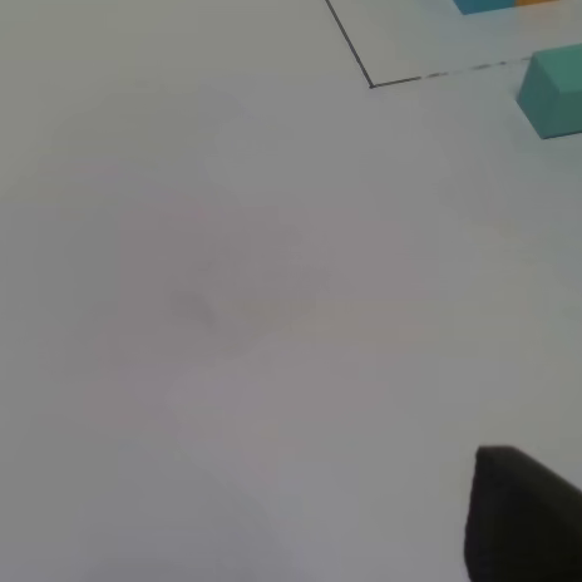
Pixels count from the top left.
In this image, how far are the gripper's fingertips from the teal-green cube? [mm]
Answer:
I estimate 429 mm.
